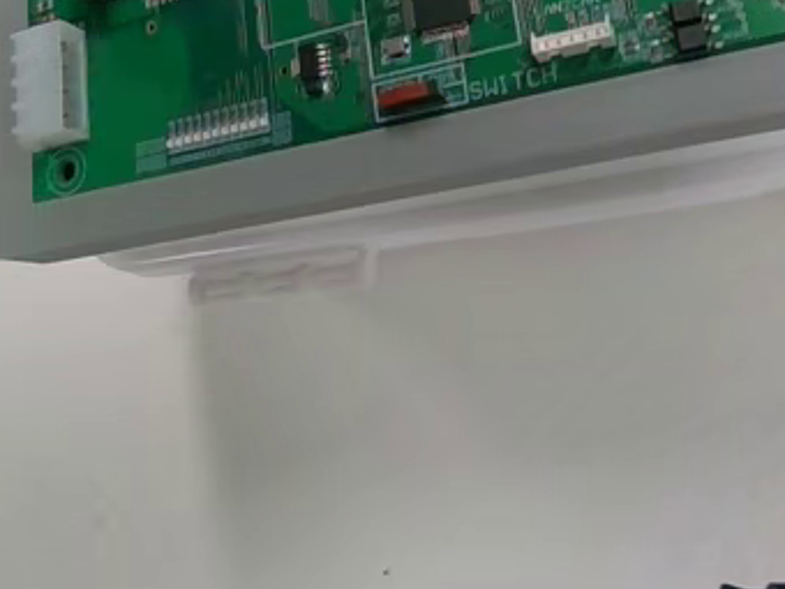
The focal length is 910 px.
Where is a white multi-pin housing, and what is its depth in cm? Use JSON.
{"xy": [49, 72], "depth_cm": 17.7}
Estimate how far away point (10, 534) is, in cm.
35.6
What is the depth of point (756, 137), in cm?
14.2
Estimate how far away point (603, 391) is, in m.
0.282
